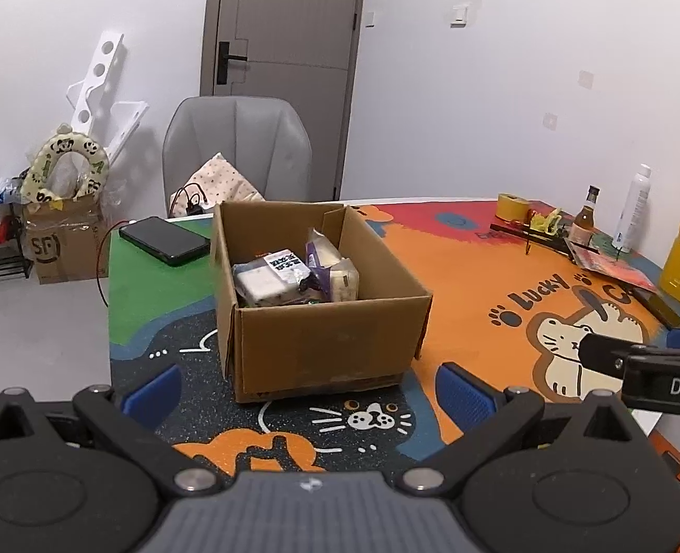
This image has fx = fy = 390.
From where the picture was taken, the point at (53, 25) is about 116.2 cm away.
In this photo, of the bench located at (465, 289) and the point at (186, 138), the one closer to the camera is the bench located at (465, 289).
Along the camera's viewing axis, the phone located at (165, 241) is 50.4 cm out.
